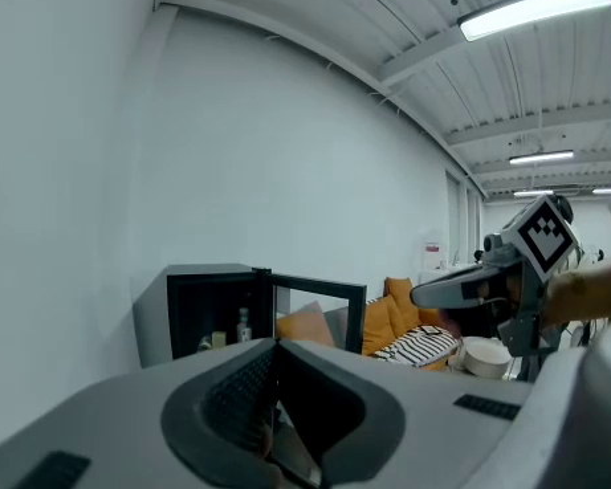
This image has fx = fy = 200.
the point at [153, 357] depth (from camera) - 77 centimetres
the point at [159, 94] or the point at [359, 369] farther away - the point at [159, 94]
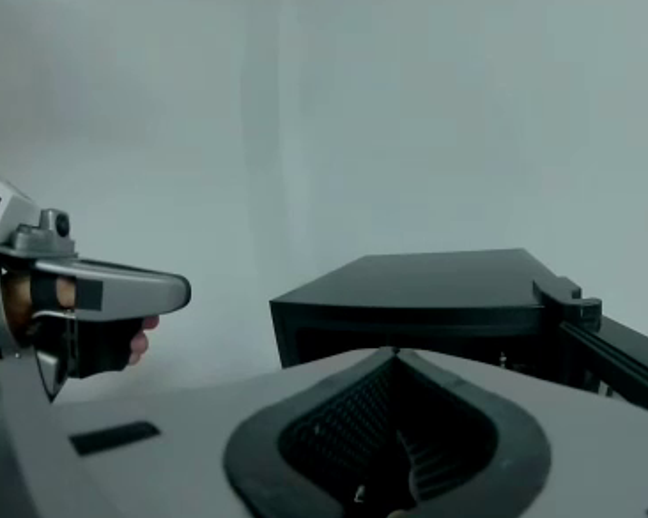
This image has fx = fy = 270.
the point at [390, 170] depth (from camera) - 59 centimetres
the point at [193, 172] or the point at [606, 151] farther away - the point at [193, 172]
